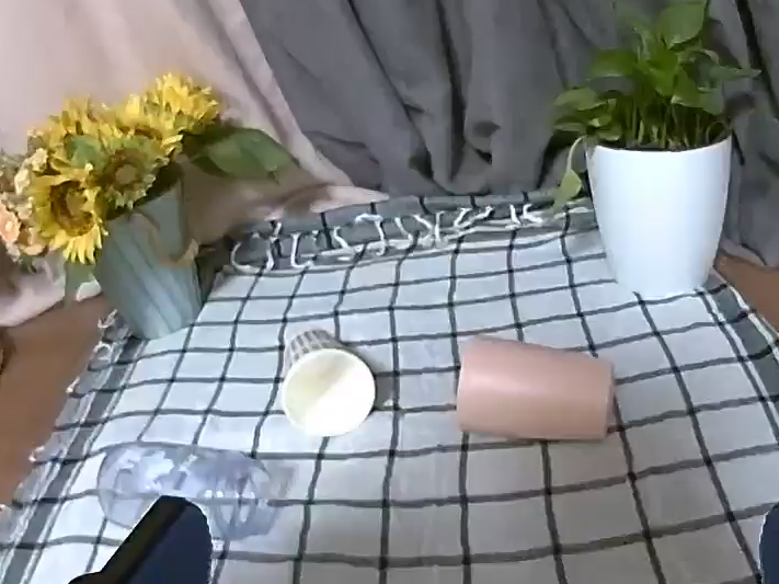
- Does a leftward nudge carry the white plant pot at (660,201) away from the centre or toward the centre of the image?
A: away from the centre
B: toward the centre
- B
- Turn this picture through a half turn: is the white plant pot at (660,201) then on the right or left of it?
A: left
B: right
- A
